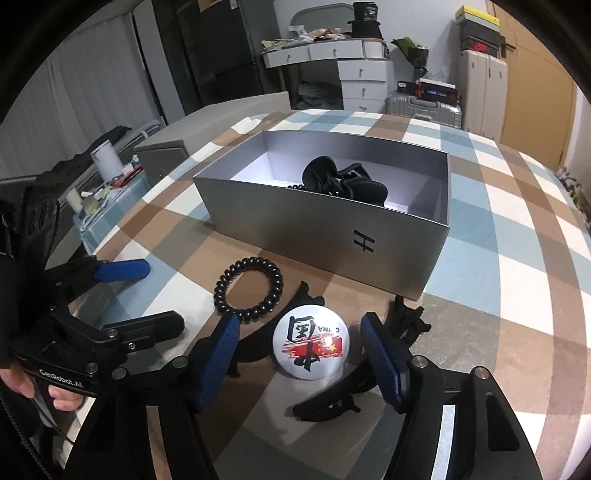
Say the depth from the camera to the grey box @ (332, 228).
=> Approx. 124 millimeters
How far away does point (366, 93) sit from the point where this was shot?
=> Approx. 1234 millimeters
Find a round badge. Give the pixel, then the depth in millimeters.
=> (310, 343), 115 millimeters
